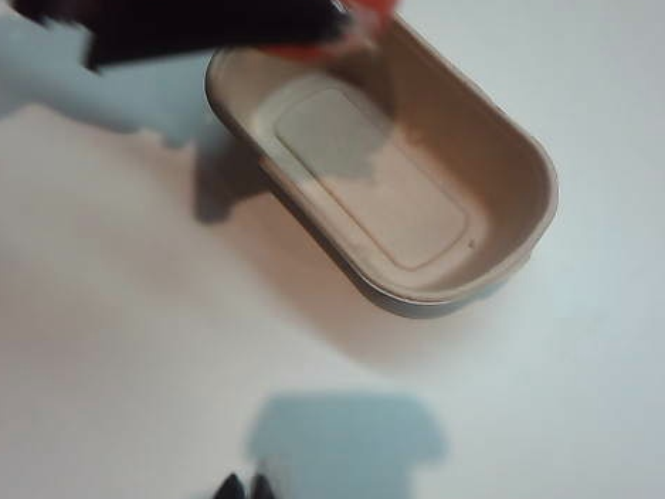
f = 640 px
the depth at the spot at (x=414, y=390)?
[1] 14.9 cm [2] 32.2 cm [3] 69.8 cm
[2]
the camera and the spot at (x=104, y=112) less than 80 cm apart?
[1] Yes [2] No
[1]
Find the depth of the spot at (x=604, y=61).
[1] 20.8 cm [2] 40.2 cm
[2]
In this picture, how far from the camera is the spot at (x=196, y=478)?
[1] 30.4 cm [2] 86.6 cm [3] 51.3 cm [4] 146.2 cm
[1]
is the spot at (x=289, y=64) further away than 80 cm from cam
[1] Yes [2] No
[2]
